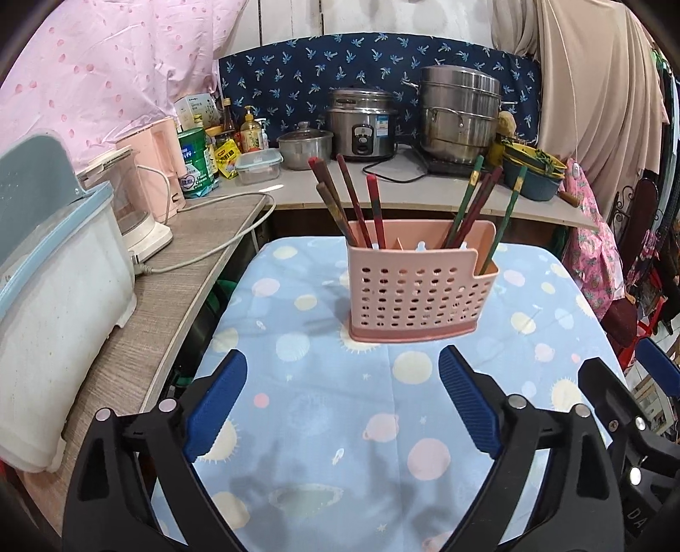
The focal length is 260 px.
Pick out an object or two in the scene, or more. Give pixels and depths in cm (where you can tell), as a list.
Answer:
- rice cooker (364, 125): 73.7 cm
- pink perforated utensil holder (419, 289): 27.7 cm
- wooden counter (178, 289): 33.8 cm
- kettle (136, 212): 44.7 cm
- blue planet-print table (322, 407): 26.9 cm
- white dish rack (55, 306)

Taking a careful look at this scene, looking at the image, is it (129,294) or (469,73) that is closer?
(129,294)

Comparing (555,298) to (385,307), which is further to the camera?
(555,298)

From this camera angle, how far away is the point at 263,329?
0.359 m

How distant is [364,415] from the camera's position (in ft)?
0.851

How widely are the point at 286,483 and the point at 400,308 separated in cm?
23.7

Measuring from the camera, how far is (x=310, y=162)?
0.195 meters

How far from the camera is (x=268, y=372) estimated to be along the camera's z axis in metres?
0.306

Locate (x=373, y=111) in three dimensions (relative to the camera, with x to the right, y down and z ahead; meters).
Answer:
(0.105, -0.525, 0.713)

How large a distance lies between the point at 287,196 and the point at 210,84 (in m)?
0.800

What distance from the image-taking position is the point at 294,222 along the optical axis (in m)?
0.730

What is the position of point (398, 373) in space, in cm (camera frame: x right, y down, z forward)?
(7.0, 12.0, 29.7)

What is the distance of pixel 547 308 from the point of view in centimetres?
34.7

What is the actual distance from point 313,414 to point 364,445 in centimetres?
6.8

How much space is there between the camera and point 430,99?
0.635 meters

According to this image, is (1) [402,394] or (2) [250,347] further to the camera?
(2) [250,347]

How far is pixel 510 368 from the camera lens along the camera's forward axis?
279 millimetres

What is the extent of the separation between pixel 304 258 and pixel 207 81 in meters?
0.983
